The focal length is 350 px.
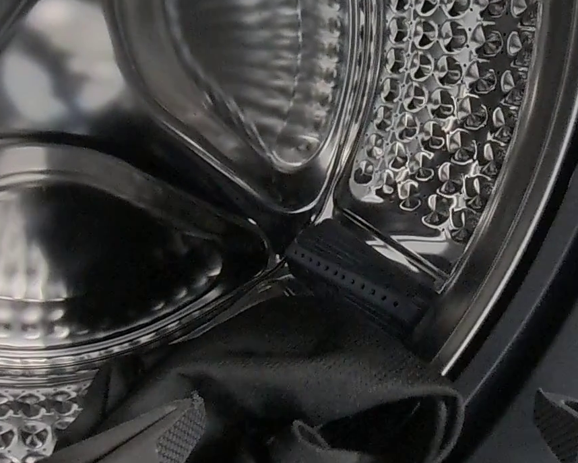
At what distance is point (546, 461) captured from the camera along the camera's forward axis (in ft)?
0.294

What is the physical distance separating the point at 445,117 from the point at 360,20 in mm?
127

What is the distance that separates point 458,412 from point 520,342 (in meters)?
0.043

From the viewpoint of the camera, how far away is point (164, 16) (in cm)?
19.5

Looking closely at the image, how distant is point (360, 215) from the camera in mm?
325

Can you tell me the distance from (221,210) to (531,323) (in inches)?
9.54

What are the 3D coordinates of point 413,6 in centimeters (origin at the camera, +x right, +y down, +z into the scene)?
(9.4, -18.5, 24.1)

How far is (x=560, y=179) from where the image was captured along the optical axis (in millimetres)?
100

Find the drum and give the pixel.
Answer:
(253, 18)

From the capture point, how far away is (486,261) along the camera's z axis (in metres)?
0.136

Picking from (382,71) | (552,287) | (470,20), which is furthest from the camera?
(382,71)

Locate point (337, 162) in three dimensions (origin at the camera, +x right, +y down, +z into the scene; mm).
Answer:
(49, -70, 351)

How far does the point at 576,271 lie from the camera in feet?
0.312

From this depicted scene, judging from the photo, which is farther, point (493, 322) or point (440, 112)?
point (440, 112)

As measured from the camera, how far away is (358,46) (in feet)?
0.989

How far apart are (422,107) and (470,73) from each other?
2.07 inches

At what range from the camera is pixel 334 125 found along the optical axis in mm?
341

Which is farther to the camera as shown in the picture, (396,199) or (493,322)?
(396,199)
